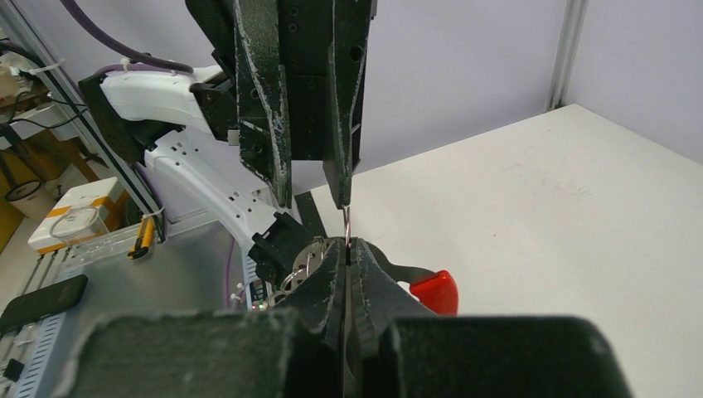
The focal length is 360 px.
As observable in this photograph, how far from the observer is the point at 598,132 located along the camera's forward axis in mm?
784

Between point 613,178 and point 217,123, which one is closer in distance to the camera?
point 217,123

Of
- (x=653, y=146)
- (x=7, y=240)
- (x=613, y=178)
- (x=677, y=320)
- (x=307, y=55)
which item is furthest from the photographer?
(x=7, y=240)

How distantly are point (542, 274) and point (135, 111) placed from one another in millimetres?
604

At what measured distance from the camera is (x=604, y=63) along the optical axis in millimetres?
774

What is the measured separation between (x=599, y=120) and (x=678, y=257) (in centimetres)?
40.1

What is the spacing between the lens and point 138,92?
391mm

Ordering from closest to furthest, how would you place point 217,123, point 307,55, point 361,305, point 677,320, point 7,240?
point 361,305
point 307,55
point 217,123
point 677,320
point 7,240

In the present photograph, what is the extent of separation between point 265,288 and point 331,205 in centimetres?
23.1

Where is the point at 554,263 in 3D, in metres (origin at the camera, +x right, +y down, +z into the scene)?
(0.317, 0.096, 0.558)

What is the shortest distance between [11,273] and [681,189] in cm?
288.7

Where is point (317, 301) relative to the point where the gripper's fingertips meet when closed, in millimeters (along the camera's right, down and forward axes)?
(-7, 5, -67)

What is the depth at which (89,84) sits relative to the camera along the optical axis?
409 millimetres

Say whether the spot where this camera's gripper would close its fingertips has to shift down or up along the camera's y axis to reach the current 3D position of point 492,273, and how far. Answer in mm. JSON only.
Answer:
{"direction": "down", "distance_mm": 95}

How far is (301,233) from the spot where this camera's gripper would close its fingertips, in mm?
391

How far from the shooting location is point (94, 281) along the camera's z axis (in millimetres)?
703

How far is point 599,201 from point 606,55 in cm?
35.5

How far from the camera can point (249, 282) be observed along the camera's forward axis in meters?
0.625

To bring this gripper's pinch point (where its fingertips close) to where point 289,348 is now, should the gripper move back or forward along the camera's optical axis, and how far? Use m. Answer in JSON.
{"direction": "back", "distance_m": 0.117}

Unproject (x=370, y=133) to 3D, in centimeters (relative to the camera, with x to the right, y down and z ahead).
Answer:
(4.4, -16.0, 83.3)

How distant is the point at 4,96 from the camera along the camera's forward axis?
6.400 feet

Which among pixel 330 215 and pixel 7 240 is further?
pixel 7 240

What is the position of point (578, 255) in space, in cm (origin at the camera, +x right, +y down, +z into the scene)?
(35.7, 8.5, 56.1)

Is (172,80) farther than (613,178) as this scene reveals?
No

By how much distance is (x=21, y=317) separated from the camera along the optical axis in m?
0.656

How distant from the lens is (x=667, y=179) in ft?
2.121

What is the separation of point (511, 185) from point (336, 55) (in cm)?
61.8
